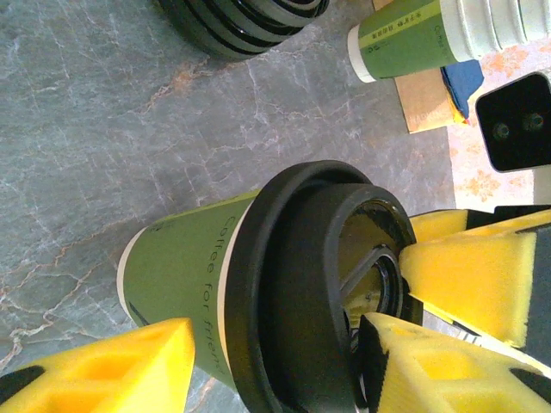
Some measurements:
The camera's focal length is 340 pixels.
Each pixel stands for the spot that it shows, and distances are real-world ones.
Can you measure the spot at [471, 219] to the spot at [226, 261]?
That's roughly 13.7 centimeters.
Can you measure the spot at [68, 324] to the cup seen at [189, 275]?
That's roughly 8.1 centimeters.
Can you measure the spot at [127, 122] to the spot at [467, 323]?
That's roughly 17.2 centimeters.
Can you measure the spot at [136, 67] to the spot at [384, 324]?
That's roughly 17.4 centimeters.
